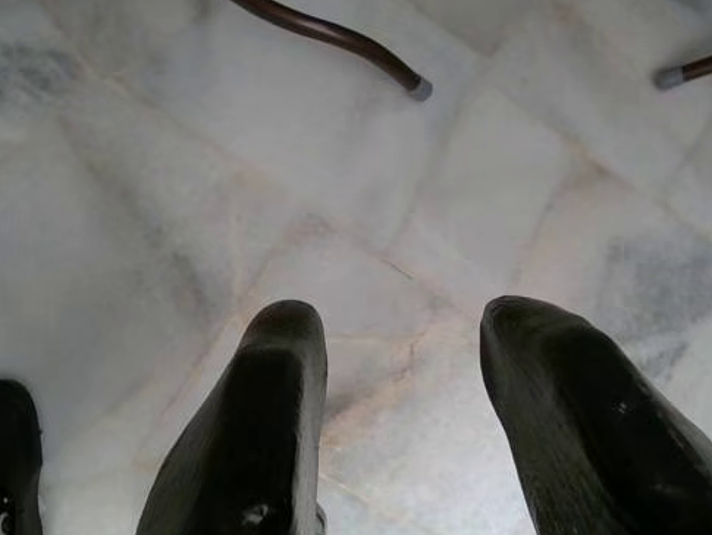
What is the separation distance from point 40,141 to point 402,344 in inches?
18.30

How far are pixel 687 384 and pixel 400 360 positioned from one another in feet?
1.157

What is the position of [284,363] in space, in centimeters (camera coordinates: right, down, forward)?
(-0.9, 1.2, 7.1)

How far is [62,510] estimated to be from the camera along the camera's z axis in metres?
0.590

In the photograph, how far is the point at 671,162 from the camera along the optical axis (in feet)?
2.487

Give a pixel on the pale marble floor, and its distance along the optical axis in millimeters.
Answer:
[165, 197], 655 millimeters

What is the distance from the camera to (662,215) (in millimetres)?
738

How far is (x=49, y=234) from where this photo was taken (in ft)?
2.071

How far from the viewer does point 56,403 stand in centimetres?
60.6

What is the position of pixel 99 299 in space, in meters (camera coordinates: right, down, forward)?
(-0.278, 0.034, 0.629)

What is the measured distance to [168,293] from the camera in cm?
63.9

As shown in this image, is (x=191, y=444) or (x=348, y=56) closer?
(x=191, y=444)

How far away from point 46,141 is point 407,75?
415 mm

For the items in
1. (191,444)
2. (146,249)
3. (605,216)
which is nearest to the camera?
(191,444)

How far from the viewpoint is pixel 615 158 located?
745 millimetres

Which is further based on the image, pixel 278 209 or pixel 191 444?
pixel 278 209

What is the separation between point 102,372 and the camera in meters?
0.617

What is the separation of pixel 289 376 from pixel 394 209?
0.628 m
